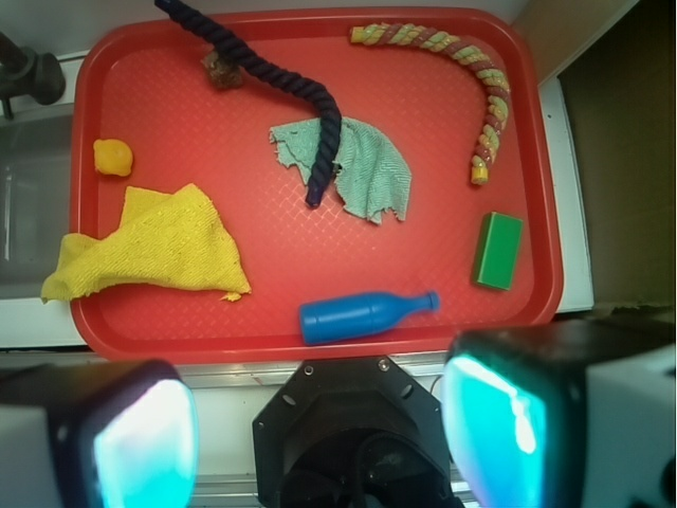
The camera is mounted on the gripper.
Prompt: Report the point-to-point distance between the small solid green rectangular block located at 498,250 and the red plastic tray located at 160,118. In centimeters, please.
Response: ~33.7 cm

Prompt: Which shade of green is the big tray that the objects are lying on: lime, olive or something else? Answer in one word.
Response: Red

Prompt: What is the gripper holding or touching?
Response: Nothing

Prompt: Quick check: how far is the surface at 76,213 from the pale teal woven cloth located at 371,163 (centimeters)?
Response: ~26.7 cm

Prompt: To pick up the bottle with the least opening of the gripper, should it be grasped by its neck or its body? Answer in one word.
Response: Neck

